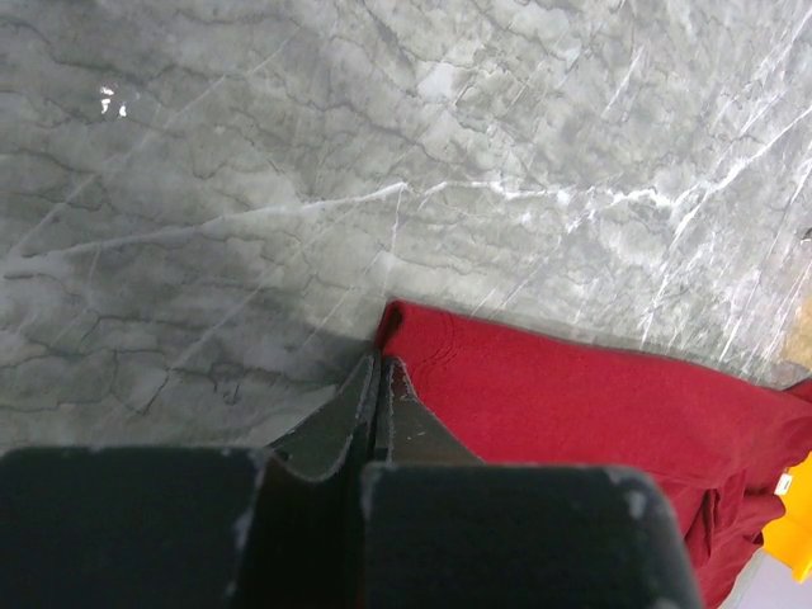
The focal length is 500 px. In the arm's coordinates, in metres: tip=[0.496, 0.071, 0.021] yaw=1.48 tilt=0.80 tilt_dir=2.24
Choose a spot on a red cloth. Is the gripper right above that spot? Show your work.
Red cloth: pixel (523, 396)
Where the gripper would land: (374, 360)
Gap right in the picture ≈ 0.073 m
Gap up in the picture ≈ -0.039 m
Picture right, in the arm's axes = (cos(yaw), sin(yaw)) = (cos(1.48), sin(1.48)) = (0.091, 0.996)
Picture up, in the arm's axes = (-sin(yaw), cos(yaw)) = (-0.996, 0.091)
Move = gap right * picture right + gap up * picture up = 0.073 * (0.091, 0.996) + (-0.039) * (-0.996, 0.091) = (0.045, 0.069) m
Target = tip + move = (0.496, 0.071) + (0.045, 0.069) = (0.541, 0.140) m
Distance to move = sqrt(0.045^2 + 0.069^2) = 0.082 m
Lined up (within 0.02 m)? 0.082 >= 0.02, so no
